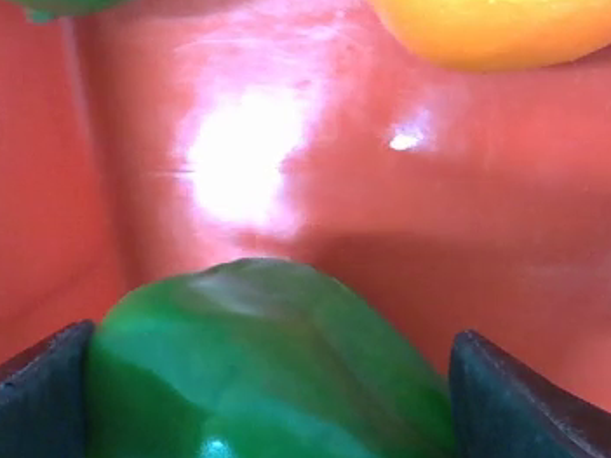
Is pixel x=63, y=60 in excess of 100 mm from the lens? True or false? true
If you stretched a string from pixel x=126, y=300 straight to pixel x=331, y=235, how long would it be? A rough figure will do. about 7 cm
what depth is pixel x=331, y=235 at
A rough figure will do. about 19 cm
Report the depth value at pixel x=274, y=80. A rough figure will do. about 18 cm
